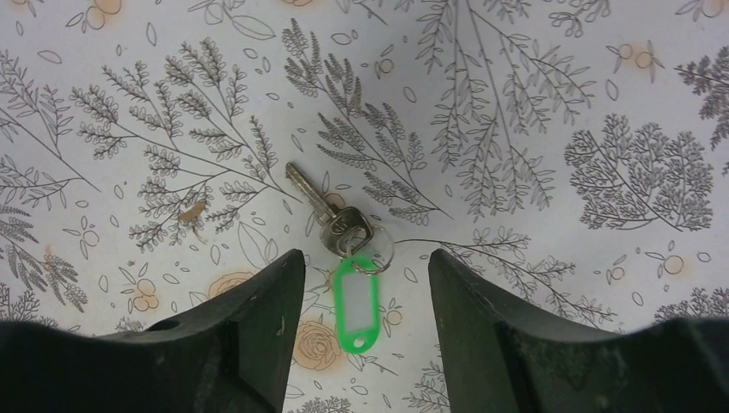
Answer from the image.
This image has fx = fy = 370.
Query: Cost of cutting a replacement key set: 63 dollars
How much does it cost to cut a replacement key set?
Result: It costs 63 dollars.
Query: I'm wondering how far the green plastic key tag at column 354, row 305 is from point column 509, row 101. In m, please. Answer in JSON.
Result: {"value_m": 0.117}
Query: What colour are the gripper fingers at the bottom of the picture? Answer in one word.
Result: Black
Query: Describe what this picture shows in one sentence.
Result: A key on a ring with a green tag lies on a pale surface patterned with leafy sprigs, with two dark gripper fingers reaching in from the bottom.
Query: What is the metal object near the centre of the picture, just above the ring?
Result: It is a key.
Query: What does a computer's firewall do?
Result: A firewall monitors network traffic and blocks connections that its rules do not allow.
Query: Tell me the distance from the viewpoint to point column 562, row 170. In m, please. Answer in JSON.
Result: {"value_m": 0.171}
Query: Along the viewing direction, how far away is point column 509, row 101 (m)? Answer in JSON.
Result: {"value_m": 0.167}
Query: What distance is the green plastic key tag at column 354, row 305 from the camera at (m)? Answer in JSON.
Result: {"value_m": 0.176}
